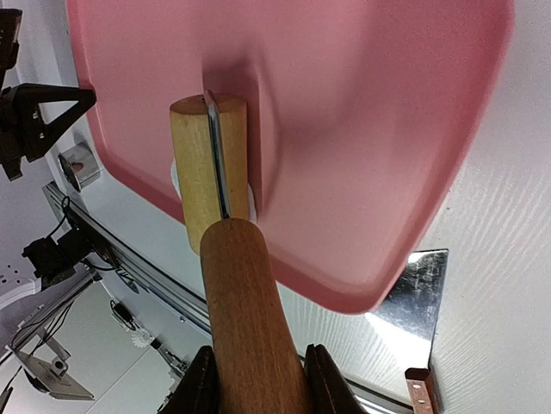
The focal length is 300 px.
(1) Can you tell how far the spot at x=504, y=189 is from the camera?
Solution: Its depth is about 100 millimetres.
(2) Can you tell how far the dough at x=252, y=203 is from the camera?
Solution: Its depth is about 177 millimetres.
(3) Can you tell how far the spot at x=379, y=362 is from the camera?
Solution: Its depth is about 230 millimetres.
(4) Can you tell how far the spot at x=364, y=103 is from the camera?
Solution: Its depth is about 118 millimetres.
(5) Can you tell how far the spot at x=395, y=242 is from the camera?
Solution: Its depth is about 149 millimetres.
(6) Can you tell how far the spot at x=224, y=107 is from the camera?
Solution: Its depth is about 136 millimetres.
